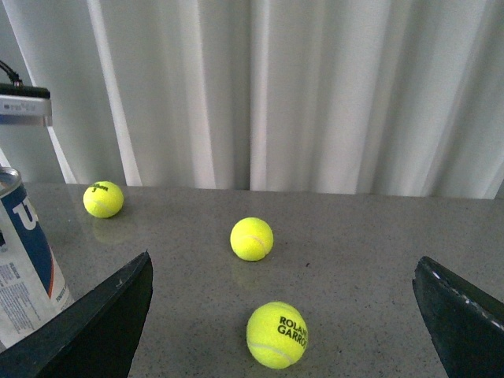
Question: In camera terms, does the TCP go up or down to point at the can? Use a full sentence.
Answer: To face the can head-on, the arm should shift in its camera frame down.

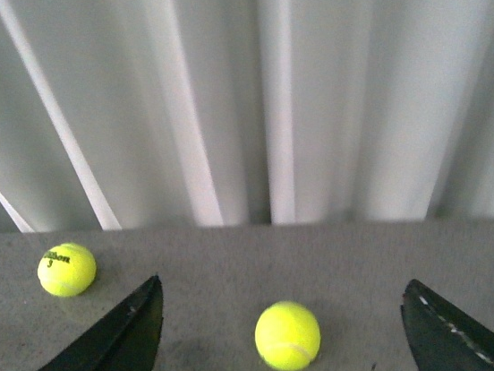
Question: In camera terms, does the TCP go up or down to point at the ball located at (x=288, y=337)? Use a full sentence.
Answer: To face the ball located at (x=288, y=337) head-on, the arm should shift in its camera frame down.

